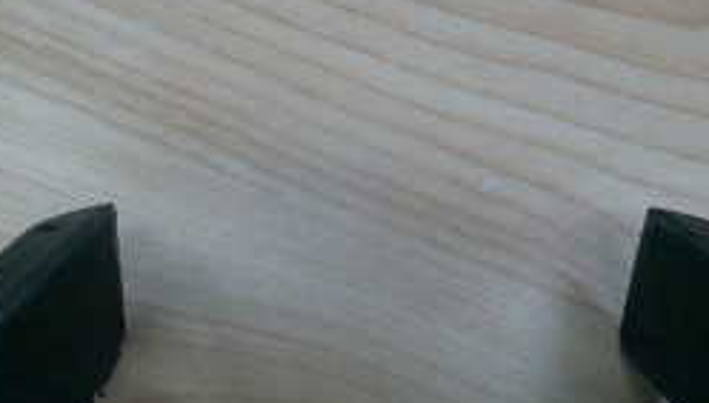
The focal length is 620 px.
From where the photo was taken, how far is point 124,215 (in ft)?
0.359

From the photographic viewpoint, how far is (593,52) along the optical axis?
0.435 ft

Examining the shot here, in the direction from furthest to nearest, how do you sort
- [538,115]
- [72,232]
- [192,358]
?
[538,115] > [192,358] > [72,232]

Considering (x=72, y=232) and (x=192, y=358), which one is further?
(x=192, y=358)

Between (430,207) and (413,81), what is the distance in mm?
28

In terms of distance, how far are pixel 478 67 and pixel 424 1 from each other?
0.068ft

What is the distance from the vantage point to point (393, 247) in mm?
109

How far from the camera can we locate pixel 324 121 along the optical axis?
121 mm

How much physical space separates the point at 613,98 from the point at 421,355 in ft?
0.217

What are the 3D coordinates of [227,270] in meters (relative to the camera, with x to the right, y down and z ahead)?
(-0.022, 0.012, 0.106)

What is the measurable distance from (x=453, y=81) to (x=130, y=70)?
6.6cm

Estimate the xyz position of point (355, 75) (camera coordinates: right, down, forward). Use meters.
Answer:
(0.000, -0.025, 0.127)

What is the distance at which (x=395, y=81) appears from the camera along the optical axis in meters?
0.126

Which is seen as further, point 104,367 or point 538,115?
point 538,115

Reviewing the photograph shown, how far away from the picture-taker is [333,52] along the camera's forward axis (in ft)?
0.423

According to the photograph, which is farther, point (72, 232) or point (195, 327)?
point (195, 327)

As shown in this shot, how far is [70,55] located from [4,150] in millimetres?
25

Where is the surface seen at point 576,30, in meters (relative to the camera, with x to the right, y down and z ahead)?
(0.047, -0.036, 0.135)

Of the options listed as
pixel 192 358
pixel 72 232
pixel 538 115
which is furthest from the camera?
pixel 538 115

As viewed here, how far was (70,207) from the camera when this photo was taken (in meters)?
0.109

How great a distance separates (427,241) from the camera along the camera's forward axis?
110mm

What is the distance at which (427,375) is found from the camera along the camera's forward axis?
99mm

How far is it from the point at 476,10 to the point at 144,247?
3.36 inches
